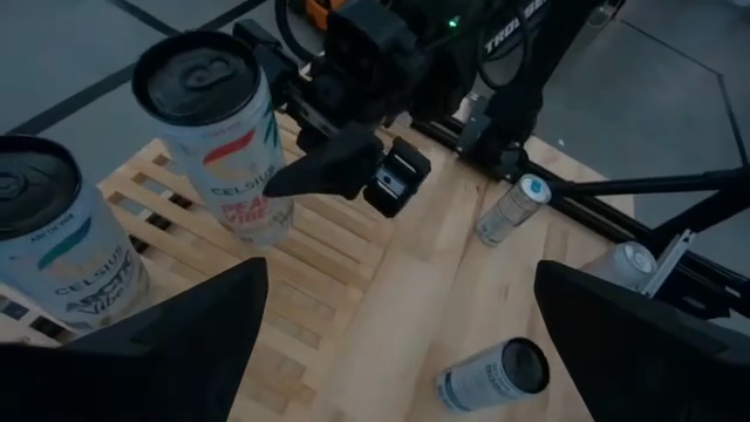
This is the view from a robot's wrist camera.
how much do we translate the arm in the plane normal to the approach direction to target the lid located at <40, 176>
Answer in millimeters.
160 mm to the left / 15 mm up

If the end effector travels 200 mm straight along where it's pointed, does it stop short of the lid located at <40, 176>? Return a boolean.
false

